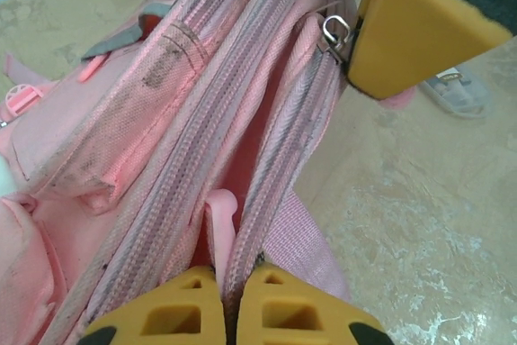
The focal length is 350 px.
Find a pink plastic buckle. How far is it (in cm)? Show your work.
Position in the image: (22, 96)
Edges: (7, 108), (35, 87)
Size in pixels = √((35 − 7)² + (108 − 87)²) = 35 px
Physical size ≈ 3.2 cm
Depth = focal length × physical size ÷ size in pixels = 350 × 3.2 ÷ 35 = 32.0 cm
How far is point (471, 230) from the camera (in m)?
0.260
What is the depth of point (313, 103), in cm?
10.6
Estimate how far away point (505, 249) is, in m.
0.249
